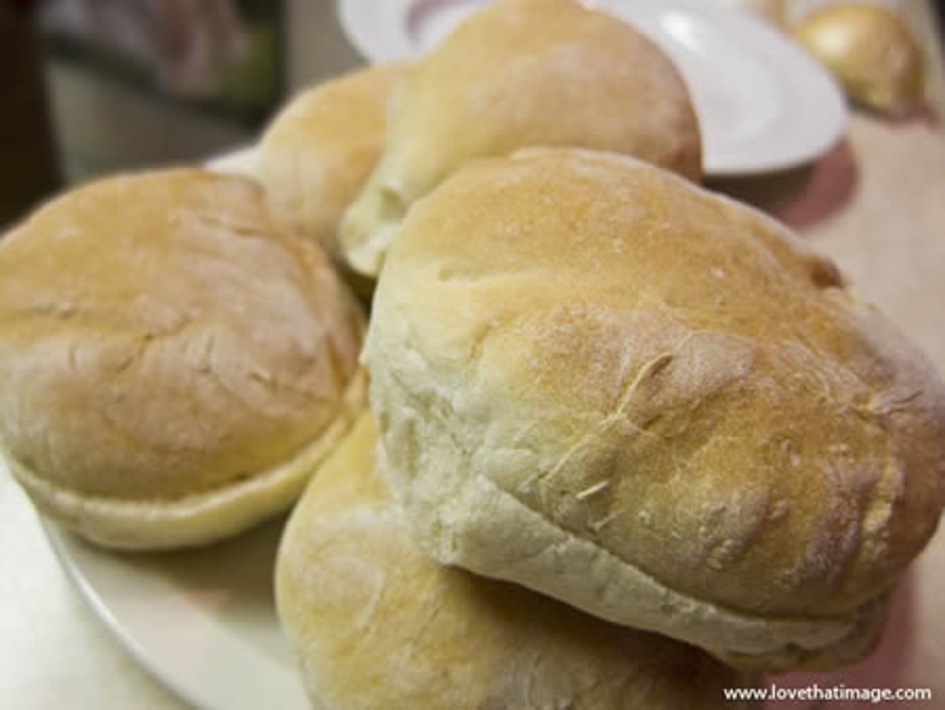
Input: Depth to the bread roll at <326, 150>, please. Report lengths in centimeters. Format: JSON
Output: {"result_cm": 46.8}
